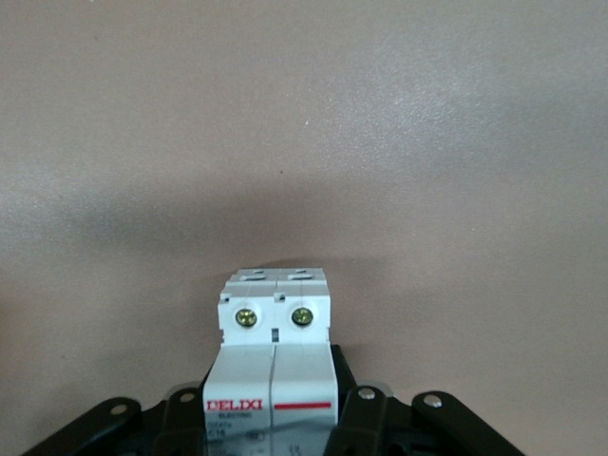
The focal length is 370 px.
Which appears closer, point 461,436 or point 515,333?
point 461,436

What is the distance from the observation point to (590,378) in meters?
0.171

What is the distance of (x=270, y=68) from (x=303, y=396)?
12.0 cm

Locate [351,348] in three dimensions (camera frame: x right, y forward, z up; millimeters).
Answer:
(20, 166, -54)

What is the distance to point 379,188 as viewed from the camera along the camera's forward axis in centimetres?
15.5

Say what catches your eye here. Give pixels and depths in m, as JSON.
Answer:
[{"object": "breaker", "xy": [273, 352], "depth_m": 0.119}]

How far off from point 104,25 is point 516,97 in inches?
6.61

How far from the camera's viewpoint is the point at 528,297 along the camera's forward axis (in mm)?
164

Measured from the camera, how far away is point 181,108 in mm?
149

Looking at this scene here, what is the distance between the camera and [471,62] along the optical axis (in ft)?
0.483

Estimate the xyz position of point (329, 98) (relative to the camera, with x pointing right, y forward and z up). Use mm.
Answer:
(9, 149, 53)

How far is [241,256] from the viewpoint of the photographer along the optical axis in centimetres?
15.9

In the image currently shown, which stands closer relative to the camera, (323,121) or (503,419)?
(323,121)

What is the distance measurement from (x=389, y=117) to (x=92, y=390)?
180 millimetres

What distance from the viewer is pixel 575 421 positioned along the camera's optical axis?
0.571 feet

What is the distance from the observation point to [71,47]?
0.473 ft

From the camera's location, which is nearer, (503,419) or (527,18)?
(527,18)
